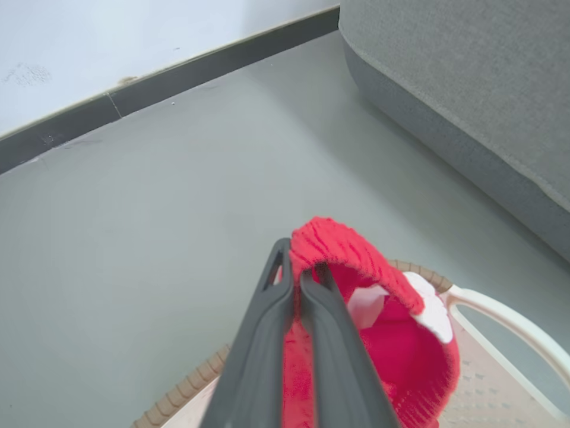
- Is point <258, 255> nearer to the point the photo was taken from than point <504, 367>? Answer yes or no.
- No.
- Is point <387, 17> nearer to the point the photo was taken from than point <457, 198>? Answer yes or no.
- Yes.
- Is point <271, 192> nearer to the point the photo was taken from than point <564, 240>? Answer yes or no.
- No.
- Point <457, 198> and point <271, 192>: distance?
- Just about 30.0 centimeters.
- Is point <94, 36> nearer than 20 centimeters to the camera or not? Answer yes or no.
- No.
